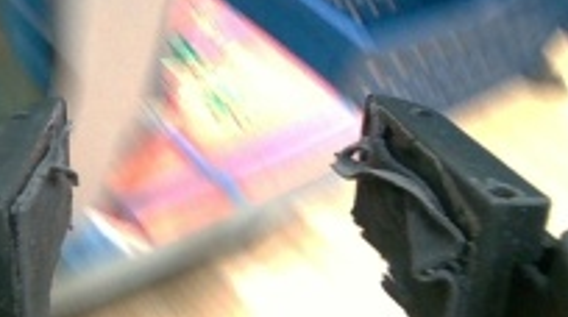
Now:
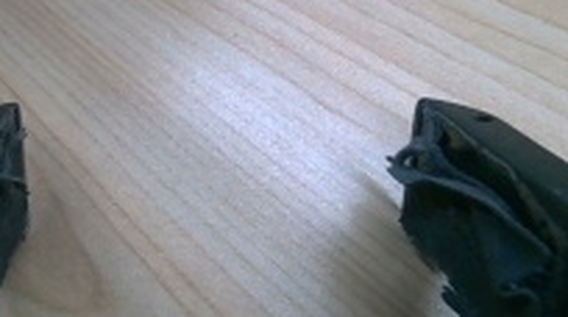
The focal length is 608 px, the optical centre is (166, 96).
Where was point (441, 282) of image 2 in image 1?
on the gripper
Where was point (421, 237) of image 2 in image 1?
on the gripper
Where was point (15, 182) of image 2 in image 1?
on the gripper
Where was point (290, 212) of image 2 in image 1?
out of view
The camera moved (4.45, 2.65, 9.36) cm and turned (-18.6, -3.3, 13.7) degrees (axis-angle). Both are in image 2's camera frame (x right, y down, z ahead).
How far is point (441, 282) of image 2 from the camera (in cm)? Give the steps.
Match in image 1: it moves with the camera, so can't triangulate
Depth by eye ≈ 10.0 cm
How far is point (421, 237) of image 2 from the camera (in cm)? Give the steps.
Match in image 1: it moves with the camera, so can't triangulate
Depth by eye ≈ 9.1 cm
